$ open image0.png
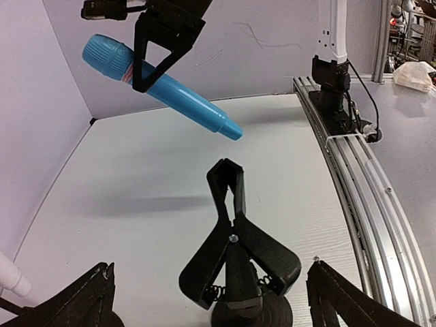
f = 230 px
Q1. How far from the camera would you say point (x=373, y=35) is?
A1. 553 mm.

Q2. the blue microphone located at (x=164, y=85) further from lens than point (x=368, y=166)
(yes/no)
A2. No.

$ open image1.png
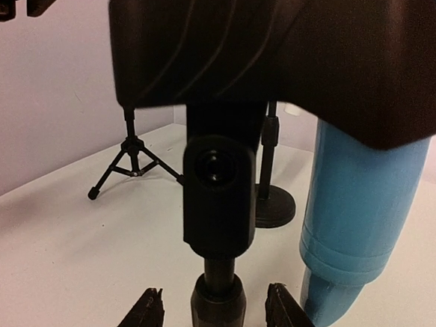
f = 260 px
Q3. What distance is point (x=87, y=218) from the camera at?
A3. 367 mm.

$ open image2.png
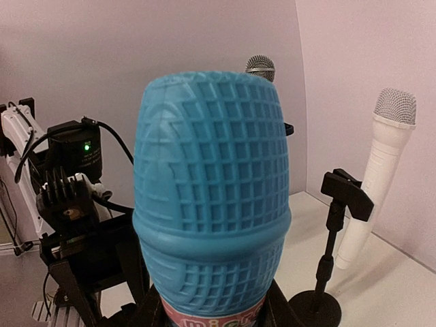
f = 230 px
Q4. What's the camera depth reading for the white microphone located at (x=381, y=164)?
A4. 194 mm.

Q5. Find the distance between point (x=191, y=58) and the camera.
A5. 606 mm.

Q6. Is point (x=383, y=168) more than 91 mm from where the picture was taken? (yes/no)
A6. Yes.

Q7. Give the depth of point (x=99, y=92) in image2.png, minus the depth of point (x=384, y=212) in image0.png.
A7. 241 mm.

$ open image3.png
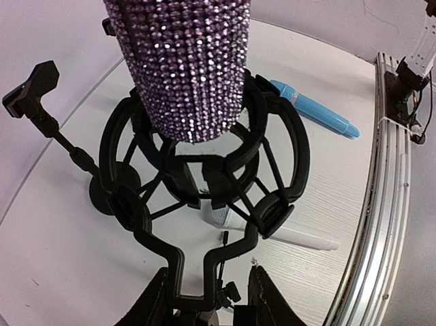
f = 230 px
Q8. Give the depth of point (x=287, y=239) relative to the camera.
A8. 357 mm.

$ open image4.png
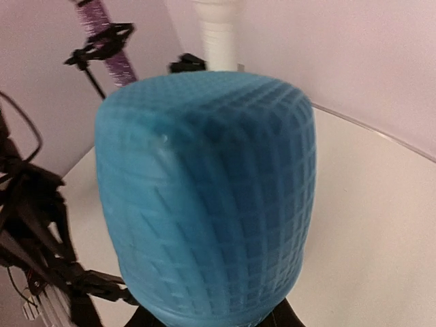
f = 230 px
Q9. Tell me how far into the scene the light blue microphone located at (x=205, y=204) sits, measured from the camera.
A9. 48 mm.

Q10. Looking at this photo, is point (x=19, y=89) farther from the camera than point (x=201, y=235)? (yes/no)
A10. Yes.

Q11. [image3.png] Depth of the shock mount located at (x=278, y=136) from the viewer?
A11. 467 mm.

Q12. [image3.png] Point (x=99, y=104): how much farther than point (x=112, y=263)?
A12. 169 mm.

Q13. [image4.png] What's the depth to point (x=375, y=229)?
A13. 340 mm.

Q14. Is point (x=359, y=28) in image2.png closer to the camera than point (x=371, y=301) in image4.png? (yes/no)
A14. No.

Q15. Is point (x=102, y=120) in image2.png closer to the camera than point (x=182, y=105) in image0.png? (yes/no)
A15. No.

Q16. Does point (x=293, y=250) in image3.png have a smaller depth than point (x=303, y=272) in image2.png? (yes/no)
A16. Yes.

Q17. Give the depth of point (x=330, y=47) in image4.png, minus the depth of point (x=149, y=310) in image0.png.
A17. 133 mm.

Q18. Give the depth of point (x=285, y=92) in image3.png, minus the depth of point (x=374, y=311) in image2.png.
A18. 164 mm.

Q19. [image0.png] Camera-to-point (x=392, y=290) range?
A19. 224 mm.

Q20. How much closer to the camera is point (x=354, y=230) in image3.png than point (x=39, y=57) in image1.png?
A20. 60 mm.

